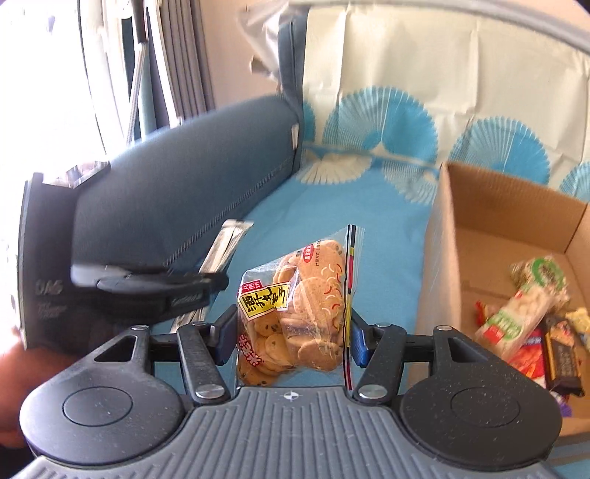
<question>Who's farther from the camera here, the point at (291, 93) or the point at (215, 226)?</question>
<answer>the point at (291, 93)</answer>
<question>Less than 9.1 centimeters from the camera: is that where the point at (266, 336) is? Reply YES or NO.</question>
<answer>NO</answer>
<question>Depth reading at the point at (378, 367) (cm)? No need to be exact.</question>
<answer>7 centimeters</answer>
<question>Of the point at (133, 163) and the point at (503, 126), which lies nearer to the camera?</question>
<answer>the point at (133, 163)</answer>
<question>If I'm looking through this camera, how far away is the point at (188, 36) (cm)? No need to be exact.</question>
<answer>71 centimeters</answer>
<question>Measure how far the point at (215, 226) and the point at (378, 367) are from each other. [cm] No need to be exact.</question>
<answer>39 centimeters</answer>
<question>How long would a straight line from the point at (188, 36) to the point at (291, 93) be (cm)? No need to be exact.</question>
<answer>53 centimeters</answer>
